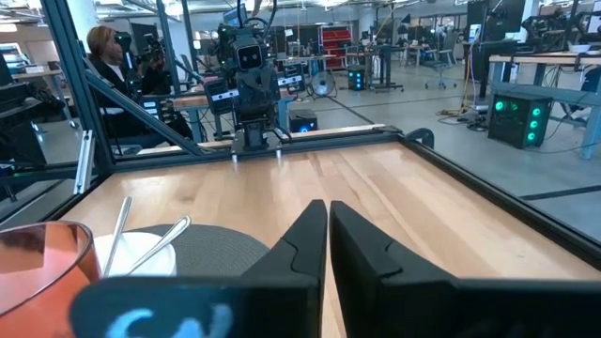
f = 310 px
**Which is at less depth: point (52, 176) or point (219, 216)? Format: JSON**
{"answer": "point (219, 216)"}

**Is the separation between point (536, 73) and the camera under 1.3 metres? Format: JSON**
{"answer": false}

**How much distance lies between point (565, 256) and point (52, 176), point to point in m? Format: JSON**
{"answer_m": 0.963}

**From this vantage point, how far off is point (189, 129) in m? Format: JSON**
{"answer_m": 1.947}

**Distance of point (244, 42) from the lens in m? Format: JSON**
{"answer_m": 0.564}

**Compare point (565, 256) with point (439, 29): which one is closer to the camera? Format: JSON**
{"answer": "point (565, 256)"}

